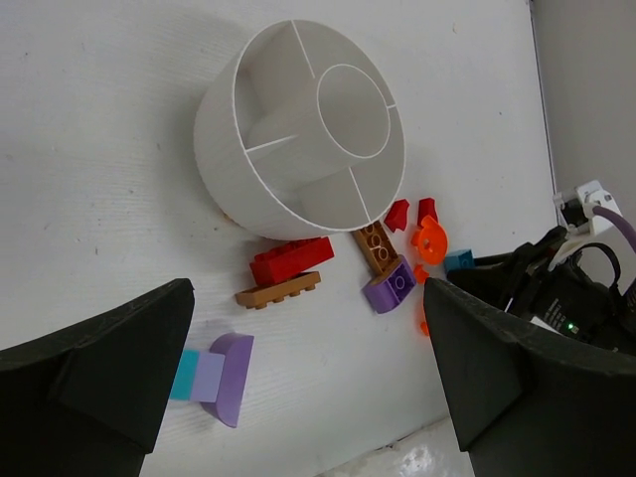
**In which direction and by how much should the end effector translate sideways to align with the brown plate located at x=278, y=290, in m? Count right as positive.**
-0.026

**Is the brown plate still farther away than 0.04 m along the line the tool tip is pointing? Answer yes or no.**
yes

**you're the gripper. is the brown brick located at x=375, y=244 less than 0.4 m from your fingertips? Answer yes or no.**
yes

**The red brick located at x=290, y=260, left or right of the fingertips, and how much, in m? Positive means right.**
-0.018

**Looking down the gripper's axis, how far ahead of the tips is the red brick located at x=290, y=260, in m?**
0.103

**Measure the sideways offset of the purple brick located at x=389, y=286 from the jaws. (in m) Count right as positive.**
0.074

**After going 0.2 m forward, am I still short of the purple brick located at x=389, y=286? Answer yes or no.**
no

